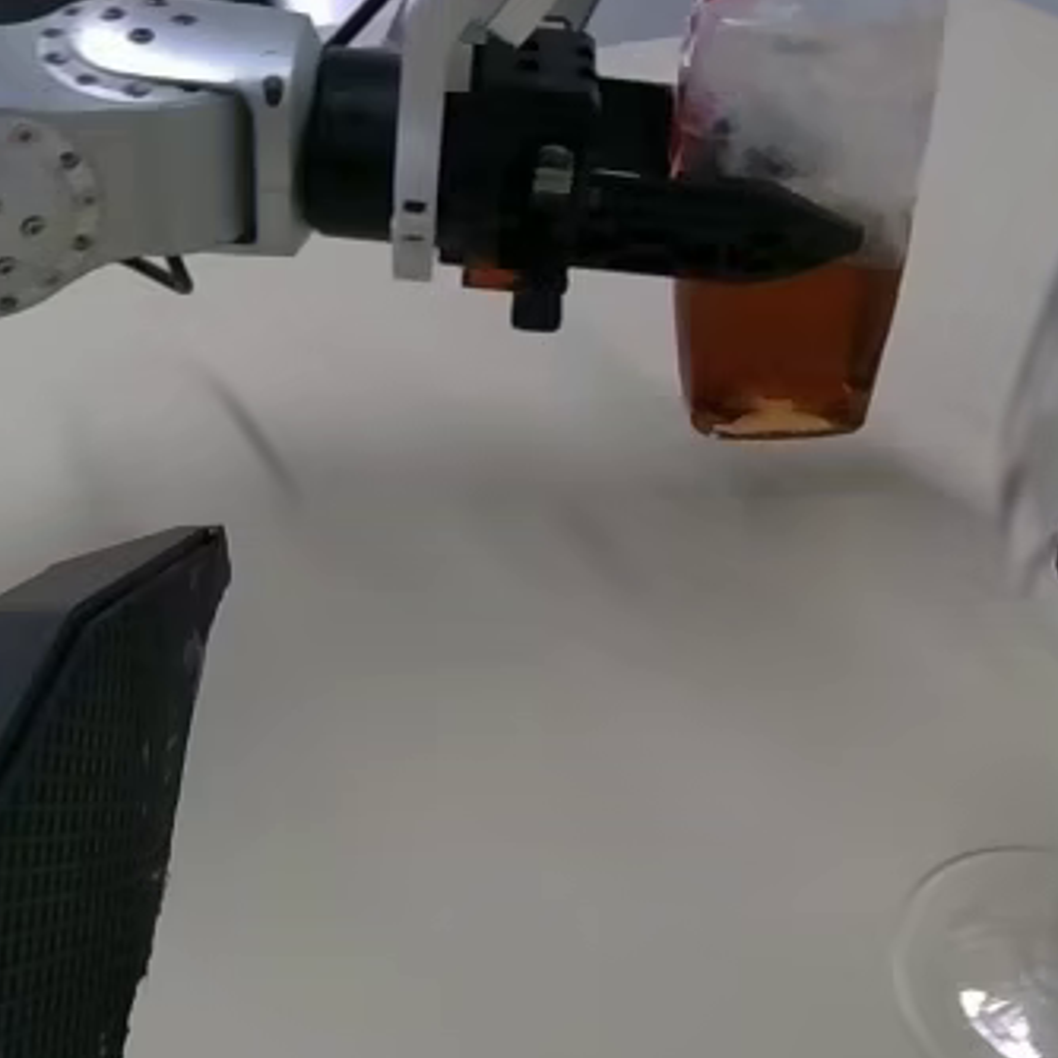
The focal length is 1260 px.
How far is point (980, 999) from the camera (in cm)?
25.2
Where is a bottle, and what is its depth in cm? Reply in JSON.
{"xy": [809, 68], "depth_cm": 30.6}
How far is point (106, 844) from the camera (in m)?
0.075
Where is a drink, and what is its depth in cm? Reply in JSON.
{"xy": [780, 375], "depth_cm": 37.4}
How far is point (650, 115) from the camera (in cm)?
34.3
